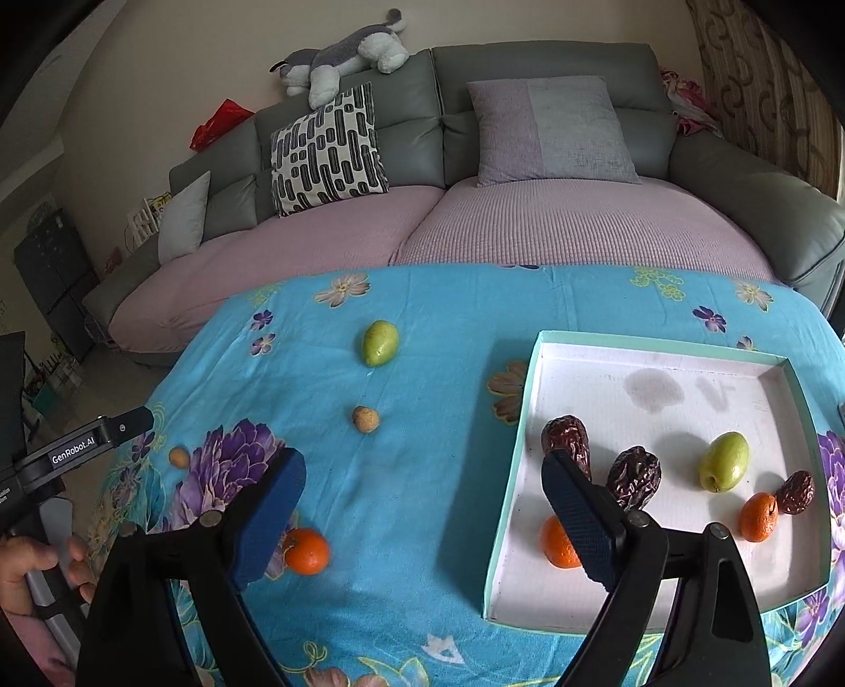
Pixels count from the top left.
Question: Would the lens need a longer focus distance for the green fruit located at (379, 346) than for the orange located at (559, 549)?
Answer: yes

Question: In a depth map from this camera where larger values mean farther, would the green fruit located at (379, 346) have a larger value than the orange located at (559, 549)?
Answer: yes

Question: If paint floods the photo upward from the bottom, does the orange located at (559, 549) stay clear of it longer than the green fruit located at (379, 346)?
Answer: no

Question: If this shot were displayed mirrored, like a selfie preview, is the orange located at (559, 549) on the left or right of the green fruit located at (379, 346)?
Answer: left

